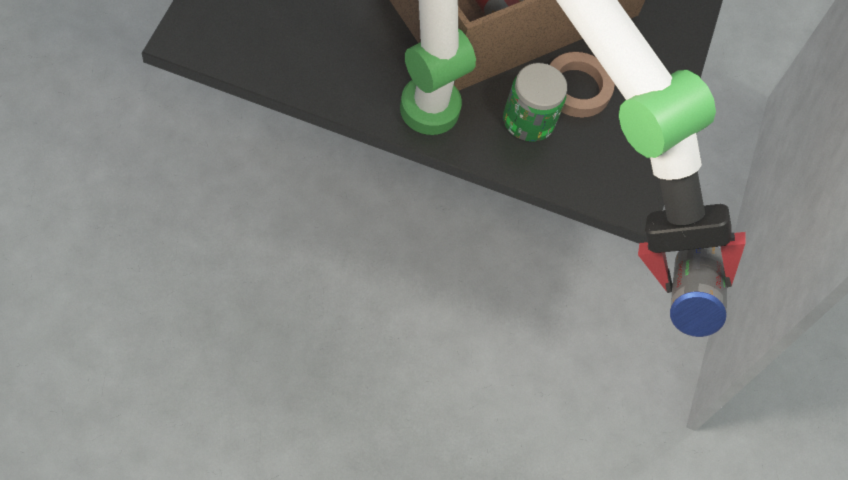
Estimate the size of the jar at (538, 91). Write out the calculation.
Physical span ≈ 12.4 cm
Edges: (523, 139), (547, 65)
Apparent span = sqrt((547 - 523)^2 + (139 - 65)^2) = 78 px
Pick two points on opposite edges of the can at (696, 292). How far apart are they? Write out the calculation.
Physical span ≈ 6.4 cm
Edges: (672, 292), (726, 292)
Apparent span = 726 - 672 = 54 px
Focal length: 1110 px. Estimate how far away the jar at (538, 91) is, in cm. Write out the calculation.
Depth = focal length * physical span / apparent span = 1110 * 12.4 / 78 = 176.5 cm
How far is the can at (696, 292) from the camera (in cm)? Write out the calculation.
Depth = focal length * physical span / apparent span = 1110 * 6.4 / 54 = 131.6 cm
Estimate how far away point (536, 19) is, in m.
1.750
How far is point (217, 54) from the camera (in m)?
1.794
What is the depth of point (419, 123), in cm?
174.5
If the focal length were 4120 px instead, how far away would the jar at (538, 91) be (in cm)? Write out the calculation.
Depth = focal length * physical span / apparent span = 4120 * 12.4 / 78 = 655.0 cm
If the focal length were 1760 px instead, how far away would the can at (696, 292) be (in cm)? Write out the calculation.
Depth = focal length * physical span / apparent span = 1760 * 6.4 / 54 = 208.6 cm
